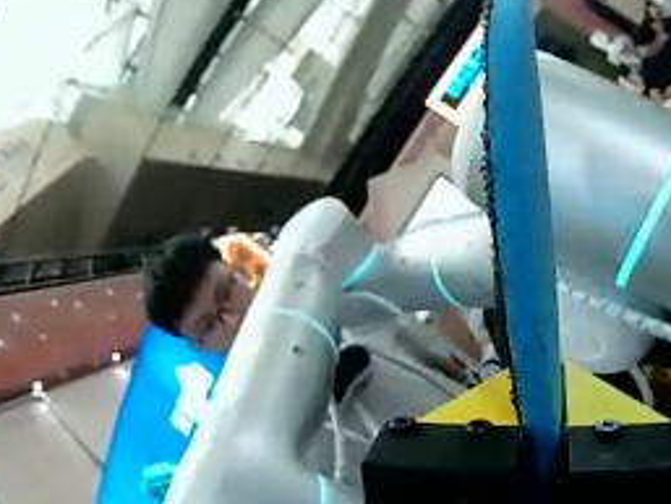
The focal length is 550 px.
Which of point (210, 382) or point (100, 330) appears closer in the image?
point (210, 382)

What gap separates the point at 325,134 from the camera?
7.32 meters

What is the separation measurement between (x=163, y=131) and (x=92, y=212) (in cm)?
113.8

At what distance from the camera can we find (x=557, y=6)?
5.85 meters

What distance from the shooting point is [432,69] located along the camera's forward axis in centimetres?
701.6

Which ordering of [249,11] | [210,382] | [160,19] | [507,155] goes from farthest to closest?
[249,11] → [160,19] → [210,382] → [507,155]

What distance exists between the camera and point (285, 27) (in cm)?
603.1

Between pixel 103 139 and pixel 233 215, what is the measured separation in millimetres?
2368

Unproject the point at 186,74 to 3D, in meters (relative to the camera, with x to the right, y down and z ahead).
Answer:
(-1.688, -1.751, 5.551)

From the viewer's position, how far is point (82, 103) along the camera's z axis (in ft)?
15.14

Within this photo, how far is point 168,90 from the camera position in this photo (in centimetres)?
547.9

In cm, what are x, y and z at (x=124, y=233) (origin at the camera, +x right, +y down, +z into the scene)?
(-233.5, -10.7, 568.8)

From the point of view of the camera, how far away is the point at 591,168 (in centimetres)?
22.5

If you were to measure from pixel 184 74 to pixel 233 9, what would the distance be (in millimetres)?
862

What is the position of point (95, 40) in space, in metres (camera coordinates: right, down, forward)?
(-2.320, -1.691, 4.413)

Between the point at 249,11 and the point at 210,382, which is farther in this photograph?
the point at 249,11

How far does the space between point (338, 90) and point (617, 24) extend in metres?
3.65

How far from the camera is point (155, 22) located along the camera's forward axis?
15.907 feet

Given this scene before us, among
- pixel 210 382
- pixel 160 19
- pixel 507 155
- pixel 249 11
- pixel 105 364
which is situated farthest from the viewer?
pixel 249 11

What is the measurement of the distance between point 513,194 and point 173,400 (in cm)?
150.4

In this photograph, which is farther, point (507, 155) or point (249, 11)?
point (249, 11)

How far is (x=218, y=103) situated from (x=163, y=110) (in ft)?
2.42

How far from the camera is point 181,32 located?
519.0 centimetres
